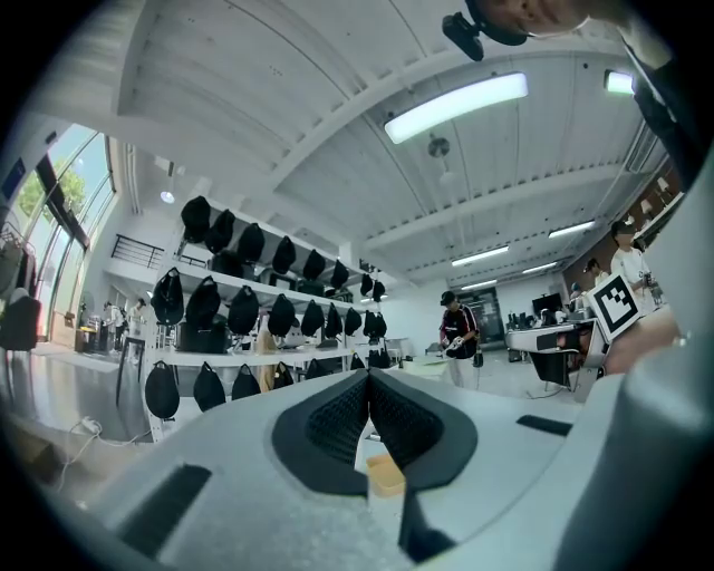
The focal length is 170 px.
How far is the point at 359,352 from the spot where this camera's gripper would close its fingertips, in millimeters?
1516

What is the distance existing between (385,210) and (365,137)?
3.688ft

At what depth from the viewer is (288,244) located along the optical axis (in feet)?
3.492

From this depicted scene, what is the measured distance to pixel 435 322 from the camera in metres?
4.385

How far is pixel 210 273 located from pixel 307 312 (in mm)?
621

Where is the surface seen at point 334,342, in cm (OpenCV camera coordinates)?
(-34.0, 72.2, 202.8)

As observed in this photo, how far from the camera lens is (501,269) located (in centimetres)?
442.8

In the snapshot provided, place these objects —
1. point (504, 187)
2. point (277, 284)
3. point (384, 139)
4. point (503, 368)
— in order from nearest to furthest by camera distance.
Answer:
point (277, 284) < point (384, 139) < point (504, 187) < point (503, 368)

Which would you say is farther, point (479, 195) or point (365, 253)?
point (365, 253)

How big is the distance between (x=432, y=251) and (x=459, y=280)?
2.095 metres

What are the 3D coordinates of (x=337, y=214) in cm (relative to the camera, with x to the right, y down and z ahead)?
(-35.3, -104.4, 237.0)

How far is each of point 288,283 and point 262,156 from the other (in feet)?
4.598

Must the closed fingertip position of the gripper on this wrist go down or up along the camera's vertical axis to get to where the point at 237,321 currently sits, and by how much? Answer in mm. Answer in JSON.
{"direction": "down", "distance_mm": 129}

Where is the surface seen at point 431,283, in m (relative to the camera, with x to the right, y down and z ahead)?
(2.017, -0.041, 4.677)

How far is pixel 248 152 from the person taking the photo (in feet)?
4.113

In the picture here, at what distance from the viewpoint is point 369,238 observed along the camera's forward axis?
301.3 centimetres

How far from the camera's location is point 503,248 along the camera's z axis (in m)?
2.651

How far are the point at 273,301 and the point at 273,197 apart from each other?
51.73 inches

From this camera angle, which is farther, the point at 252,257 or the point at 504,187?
the point at 504,187

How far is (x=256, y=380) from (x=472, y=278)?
18.989 feet

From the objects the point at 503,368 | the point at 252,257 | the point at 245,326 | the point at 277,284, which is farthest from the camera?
the point at 503,368

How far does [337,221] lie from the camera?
2520 mm

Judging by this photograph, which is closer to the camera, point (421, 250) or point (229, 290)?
point (229, 290)

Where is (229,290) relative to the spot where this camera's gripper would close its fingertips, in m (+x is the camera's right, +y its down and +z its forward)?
(-0.739, -0.024, 0.686)

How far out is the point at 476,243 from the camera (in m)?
3.277

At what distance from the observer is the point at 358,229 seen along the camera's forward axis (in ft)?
9.033

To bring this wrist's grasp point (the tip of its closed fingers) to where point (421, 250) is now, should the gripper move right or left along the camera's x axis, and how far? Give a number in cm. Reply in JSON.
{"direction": "right", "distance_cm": 129.5}
